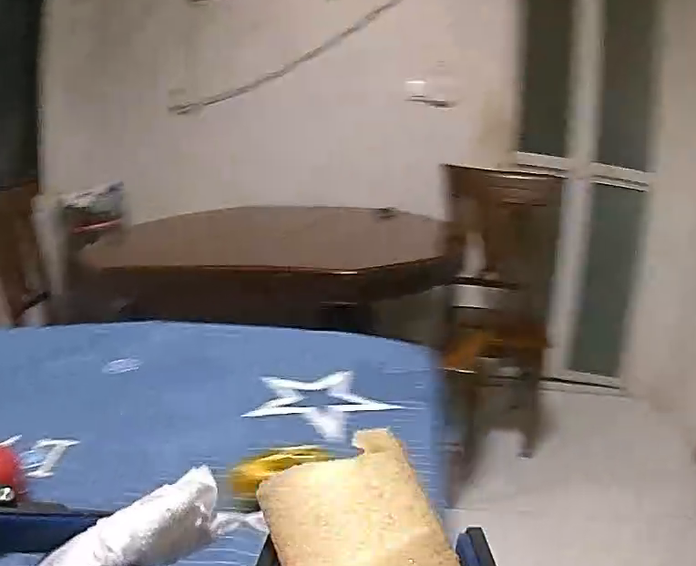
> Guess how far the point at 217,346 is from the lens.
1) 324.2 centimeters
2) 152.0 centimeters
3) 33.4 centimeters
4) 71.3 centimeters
4) 71.3 centimeters
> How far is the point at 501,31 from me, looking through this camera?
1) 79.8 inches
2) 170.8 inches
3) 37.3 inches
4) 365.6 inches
1) 79.8 inches
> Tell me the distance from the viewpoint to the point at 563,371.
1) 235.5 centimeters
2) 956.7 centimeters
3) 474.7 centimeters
1) 235.5 centimeters
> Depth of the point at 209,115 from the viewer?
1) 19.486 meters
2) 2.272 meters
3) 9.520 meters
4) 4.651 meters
2) 2.272 meters
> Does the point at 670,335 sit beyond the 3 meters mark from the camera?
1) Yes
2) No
2) No
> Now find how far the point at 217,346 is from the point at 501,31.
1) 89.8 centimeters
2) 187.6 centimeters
2) 187.6 centimeters
